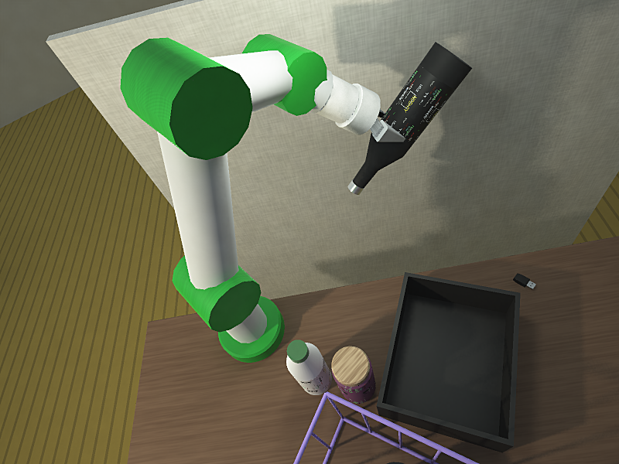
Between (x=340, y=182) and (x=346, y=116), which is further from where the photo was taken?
(x=340, y=182)

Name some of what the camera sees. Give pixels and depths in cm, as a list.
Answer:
- bottle (308,367): 58.1 cm
- bin (453,361): 66.3 cm
- USB stick (524,281): 71.0 cm

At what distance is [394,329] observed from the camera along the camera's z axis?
64.1 centimetres

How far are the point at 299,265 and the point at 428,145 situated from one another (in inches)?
24.44

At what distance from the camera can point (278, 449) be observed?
64.2 cm

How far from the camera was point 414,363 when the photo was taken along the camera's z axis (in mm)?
674

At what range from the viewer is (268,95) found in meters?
0.510

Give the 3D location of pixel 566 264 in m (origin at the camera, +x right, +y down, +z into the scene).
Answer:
(0.468, 0.060, 0.722)

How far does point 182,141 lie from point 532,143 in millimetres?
958

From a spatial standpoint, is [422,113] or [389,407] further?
[422,113]

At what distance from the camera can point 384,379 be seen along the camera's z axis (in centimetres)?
60.1

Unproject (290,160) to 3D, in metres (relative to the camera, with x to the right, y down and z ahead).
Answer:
(-0.047, -0.177, 0.984)

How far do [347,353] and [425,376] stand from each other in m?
0.166

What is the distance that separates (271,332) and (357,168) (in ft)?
1.648

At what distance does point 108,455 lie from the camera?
5.102ft

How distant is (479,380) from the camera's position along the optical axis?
639mm

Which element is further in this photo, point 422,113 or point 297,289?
point 297,289

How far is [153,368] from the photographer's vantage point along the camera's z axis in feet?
2.503
